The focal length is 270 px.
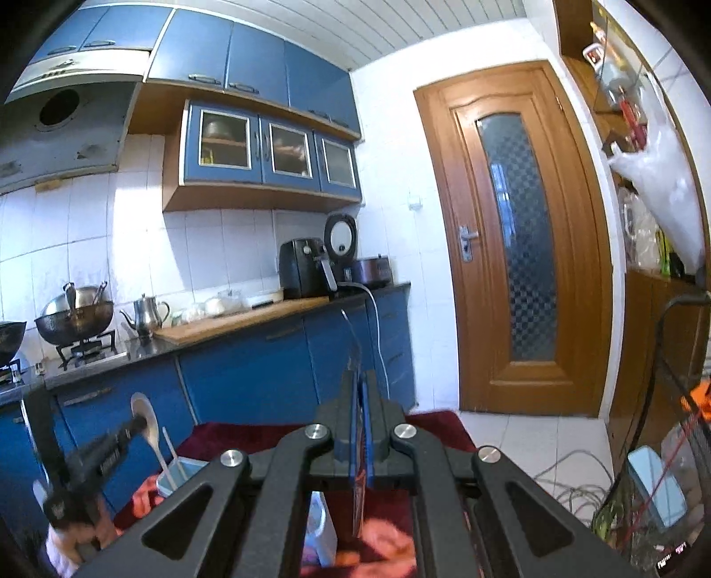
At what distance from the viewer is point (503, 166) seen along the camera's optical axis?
42.02 inches

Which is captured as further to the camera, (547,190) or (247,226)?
(247,226)

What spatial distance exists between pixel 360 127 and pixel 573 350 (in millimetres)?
1775

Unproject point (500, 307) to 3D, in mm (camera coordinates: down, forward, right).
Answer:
(-7, 1229, 721)

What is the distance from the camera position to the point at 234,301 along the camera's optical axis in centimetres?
104.8

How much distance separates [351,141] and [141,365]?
5.417ft

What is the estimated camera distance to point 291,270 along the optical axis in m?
1.237

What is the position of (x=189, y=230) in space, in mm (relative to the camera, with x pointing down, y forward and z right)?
(-364, 1052, -771)

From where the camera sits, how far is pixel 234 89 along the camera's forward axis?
0.783 metres

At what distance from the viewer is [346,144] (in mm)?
1479

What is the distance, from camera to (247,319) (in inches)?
29.94

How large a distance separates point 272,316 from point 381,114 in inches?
55.80

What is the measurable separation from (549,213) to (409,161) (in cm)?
81.3

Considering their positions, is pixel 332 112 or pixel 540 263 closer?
pixel 540 263

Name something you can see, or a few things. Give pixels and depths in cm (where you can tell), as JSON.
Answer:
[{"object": "wooden door", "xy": [511, 240], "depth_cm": 113.7}, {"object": "thin flat utensil", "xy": [353, 351]}]

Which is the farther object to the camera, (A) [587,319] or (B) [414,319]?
(B) [414,319]

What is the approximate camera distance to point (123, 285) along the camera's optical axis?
2.655ft

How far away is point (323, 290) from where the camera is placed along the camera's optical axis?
1266mm
